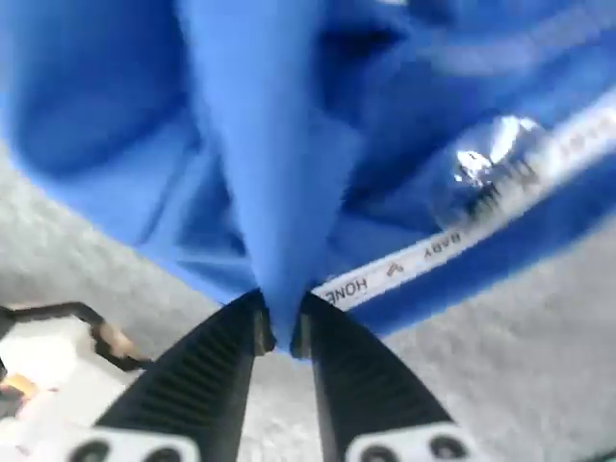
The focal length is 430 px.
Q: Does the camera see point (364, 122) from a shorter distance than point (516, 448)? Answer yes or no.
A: yes
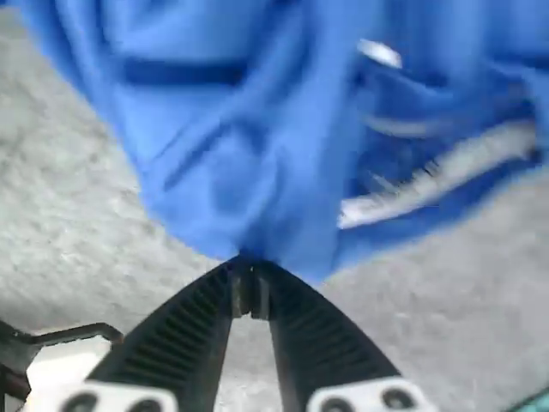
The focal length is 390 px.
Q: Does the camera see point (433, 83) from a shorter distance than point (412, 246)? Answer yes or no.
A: yes
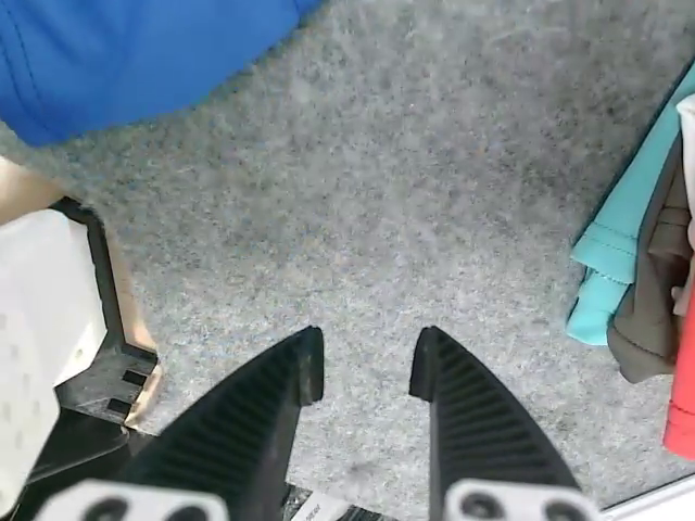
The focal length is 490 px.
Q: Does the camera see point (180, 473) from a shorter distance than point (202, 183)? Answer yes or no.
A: yes
